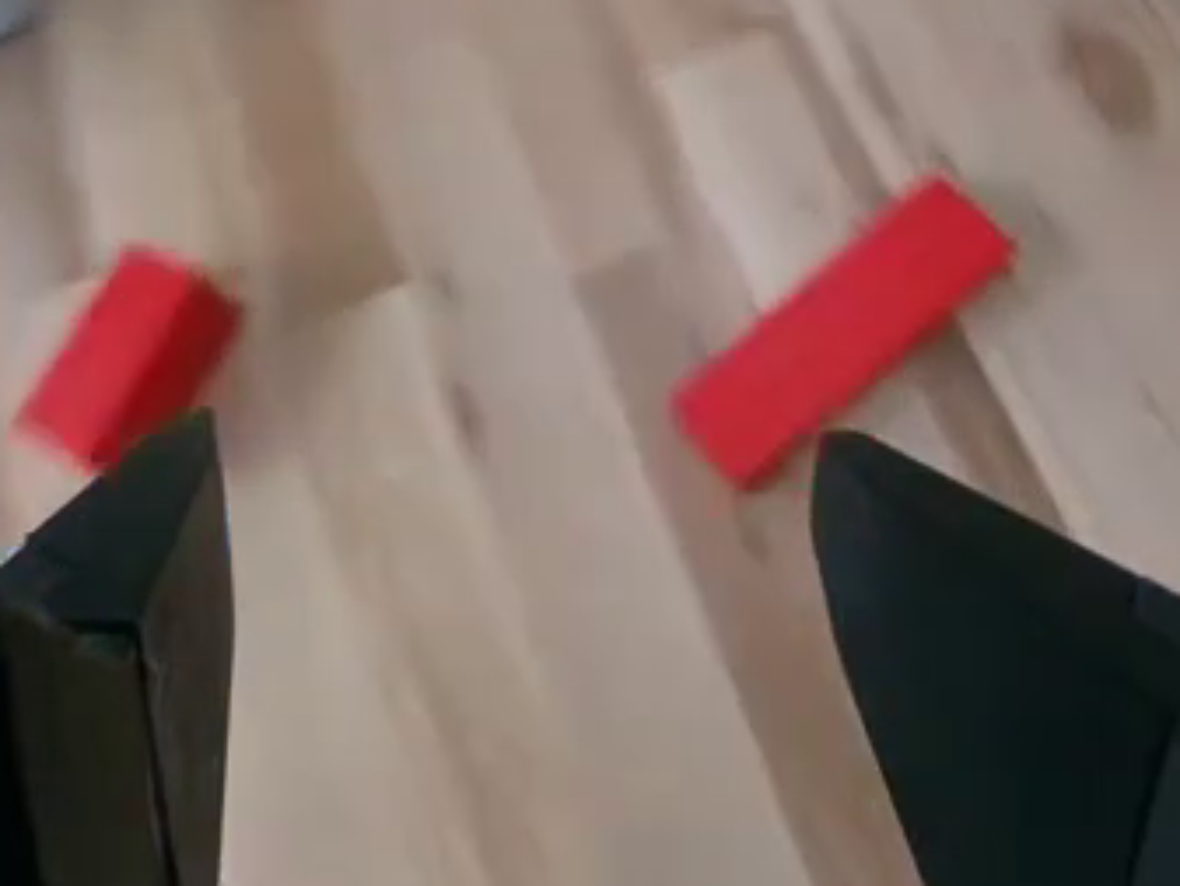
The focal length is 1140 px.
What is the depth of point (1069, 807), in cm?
6.8
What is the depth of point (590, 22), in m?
0.339
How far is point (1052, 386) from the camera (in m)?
0.276
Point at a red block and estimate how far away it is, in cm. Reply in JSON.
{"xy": [828, 344], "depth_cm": 27.7}
